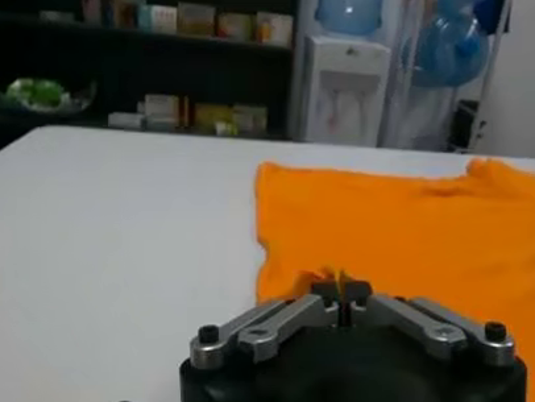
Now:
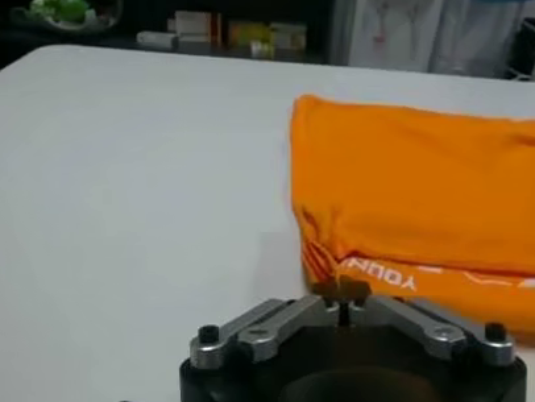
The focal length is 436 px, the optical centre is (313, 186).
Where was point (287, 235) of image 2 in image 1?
[248, 265]
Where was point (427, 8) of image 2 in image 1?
[373, 93]
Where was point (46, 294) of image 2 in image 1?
[68, 307]
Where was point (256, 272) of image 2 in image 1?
[224, 290]
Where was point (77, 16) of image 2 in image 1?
[52, 99]
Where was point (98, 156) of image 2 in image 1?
[97, 213]
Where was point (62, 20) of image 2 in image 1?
[37, 102]
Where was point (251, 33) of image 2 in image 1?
[215, 114]
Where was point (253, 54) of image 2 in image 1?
[218, 133]
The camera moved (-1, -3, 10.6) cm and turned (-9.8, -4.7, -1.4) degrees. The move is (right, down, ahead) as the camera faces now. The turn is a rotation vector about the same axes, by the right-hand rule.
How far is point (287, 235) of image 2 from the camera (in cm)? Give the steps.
In image 1: (248, 265)
Lens distortion: small
Without the rotation = (248, 265) rotated by (9.8, 4.7, 1.4) degrees = (284, 188)
Disparity in y = 188 - 235 = -47 px
Pixels from centre = 188 - 186 = 2 px
Depth = (focal length · move down - pixels from centre · move ahead) / disparity = (436 · (-3) - 2 · 10.6) / (-47) = (-1308 - 21.2) / (-47) = -1329.2 / (-47) = 28.3 cm
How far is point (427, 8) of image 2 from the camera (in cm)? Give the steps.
In image 1: (373, 93)
Lens distortion: small
Without the rotation = (373, 93) rotated by (9.8, 4.7, 1.4) degrees = (418, 11)
Disparity in x = 418 - 427 = -9 px, too small to triangulate
Depth by eye ≈ 145.5 cm
